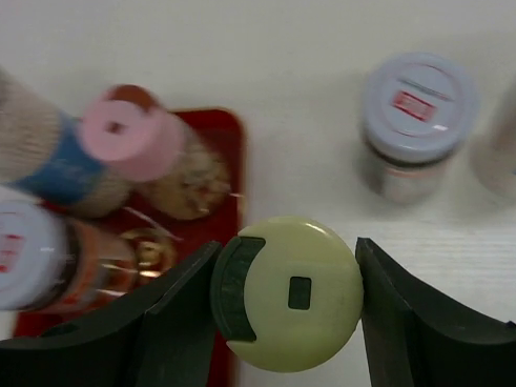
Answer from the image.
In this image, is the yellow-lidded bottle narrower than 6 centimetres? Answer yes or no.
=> Yes.
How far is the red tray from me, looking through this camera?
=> 33.5 centimetres.
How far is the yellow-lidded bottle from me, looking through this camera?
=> 12.2 centimetres.
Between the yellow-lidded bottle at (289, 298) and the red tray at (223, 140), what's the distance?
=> 23.4 centimetres.
